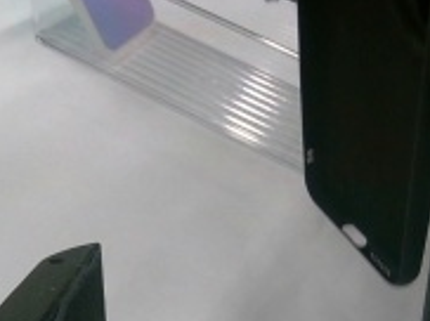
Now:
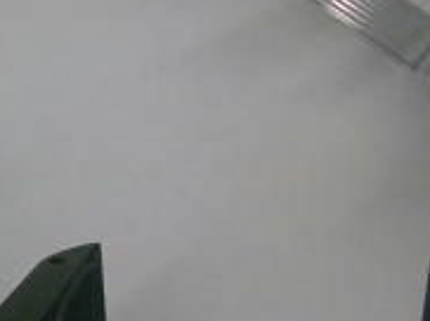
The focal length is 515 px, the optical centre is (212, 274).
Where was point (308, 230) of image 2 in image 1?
out of view
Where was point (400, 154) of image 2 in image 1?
[333, 301]
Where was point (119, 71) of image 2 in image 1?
hidden
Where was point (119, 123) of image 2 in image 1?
out of view
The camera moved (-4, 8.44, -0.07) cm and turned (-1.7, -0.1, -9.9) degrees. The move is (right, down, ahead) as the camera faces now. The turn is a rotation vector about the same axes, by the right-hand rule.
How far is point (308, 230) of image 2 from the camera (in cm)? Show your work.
In image 1: out of view, so can't triangulate
Depth ~ 23.0 cm
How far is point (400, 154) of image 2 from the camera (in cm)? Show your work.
In image 1: (333, 301)
Lens distortion: small
With the camera's turn undone = (333, 301) rotated by (1.7, 0.1, 9.9) degrees = (329, 306)
Shift in y = 306 - 154 = 152 px
Pixels from centre = 306 - 274 = 32 px
Depth = (focal length * move down - pixels from centre * move ahead) / shift = (515 * 8.44 - 32 * (-0.07)) / 152 = (4346.6 - (-2.24)) / 152 = 4348.84 / 152 = 28.6 cm
